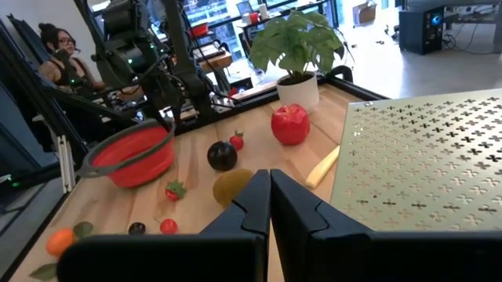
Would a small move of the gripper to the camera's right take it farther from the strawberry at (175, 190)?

yes

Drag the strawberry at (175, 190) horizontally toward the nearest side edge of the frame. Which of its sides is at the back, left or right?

right

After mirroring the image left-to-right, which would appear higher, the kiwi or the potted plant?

the potted plant

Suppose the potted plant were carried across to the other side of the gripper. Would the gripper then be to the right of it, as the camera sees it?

yes

